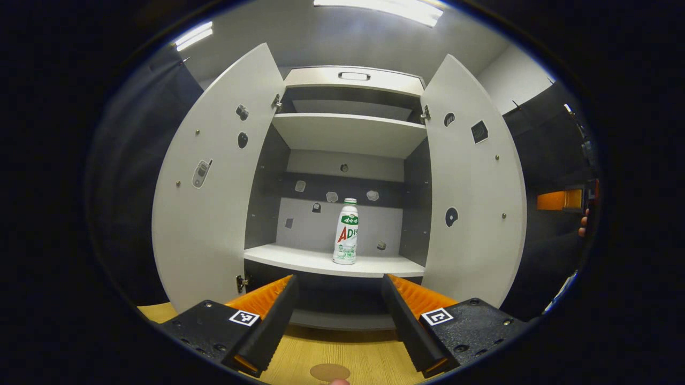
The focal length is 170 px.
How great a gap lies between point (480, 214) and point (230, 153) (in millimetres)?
494

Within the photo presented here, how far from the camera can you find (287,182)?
2.308 ft

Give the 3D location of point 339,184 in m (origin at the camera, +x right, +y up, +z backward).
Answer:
(-0.010, 0.052, -0.701)

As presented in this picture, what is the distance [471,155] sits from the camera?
9.61 inches

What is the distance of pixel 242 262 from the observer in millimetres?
365

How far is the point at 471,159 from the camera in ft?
0.806

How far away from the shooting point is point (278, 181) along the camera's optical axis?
63.8 centimetres

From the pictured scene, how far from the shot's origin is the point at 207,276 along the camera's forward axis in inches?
8.84

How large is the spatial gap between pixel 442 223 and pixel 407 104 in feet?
1.610

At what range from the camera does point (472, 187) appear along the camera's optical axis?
244mm

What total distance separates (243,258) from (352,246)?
30.2cm

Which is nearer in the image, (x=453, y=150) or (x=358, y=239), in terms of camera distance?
(x=453, y=150)

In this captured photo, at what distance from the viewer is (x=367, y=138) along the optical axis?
55.1 cm

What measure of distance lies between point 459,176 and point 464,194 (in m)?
0.048

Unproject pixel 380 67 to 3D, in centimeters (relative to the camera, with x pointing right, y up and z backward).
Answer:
(15.3, 56.3, -47.4)

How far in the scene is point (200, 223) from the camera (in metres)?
0.226

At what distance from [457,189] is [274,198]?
596 mm

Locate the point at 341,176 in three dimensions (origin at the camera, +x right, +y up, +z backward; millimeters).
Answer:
(-1, 90, -707)

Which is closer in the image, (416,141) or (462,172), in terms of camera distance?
(462,172)

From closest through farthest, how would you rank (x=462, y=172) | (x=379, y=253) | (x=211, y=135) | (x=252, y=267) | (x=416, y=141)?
(x=211, y=135) < (x=462, y=172) < (x=252, y=267) < (x=416, y=141) < (x=379, y=253)

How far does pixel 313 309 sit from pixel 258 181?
19.81 inches

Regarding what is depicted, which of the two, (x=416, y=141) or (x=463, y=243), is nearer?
(x=463, y=243)

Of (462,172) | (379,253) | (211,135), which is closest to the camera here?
(211,135)
